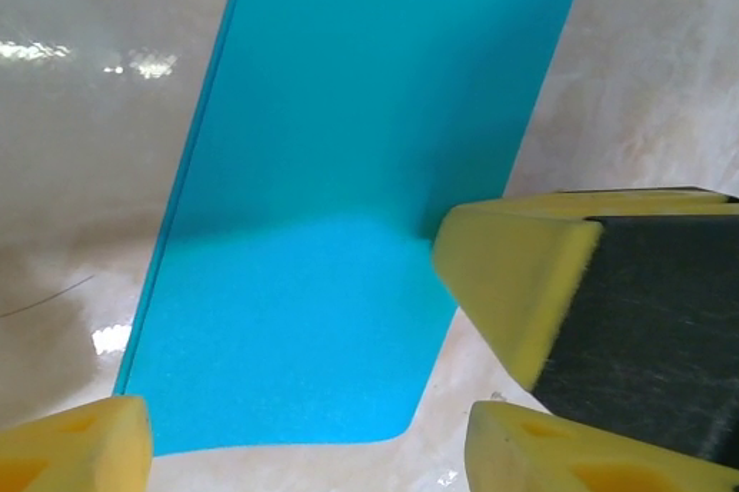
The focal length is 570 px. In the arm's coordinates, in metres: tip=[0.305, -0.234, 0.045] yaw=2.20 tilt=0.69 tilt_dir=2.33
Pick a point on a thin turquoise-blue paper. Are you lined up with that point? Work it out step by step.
Thin turquoise-blue paper: at (398, 7)
Spot straight below the gripper: (218, 347)
Offset right in the image ≈ 0.046 m
Offset up in the image ≈ 0.064 m
Image right, in the arm's axes = (cos(yaw), sin(yaw)) = (cos(2.20), sin(2.20)) = (-0.589, 0.808)
Image up, in the arm's axes = (-sin(yaw), cos(yaw)) = (-0.808, -0.589)
Move = offset right * image right + offset up * image up = 0.046 * (-0.589, 0.808) + 0.064 * (-0.808, -0.589) = (-0.079, -0.001) m
Target = tip + move = (0.305, -0.234) + (-0.079, -0.001) = (0.226, -0.235) m
Length of the move = sqrt((-0.079)^2 + (-0.001)^2) = 0.079 m
Lined up (within 0.02 m)? 0.079 >= 0.02, so no
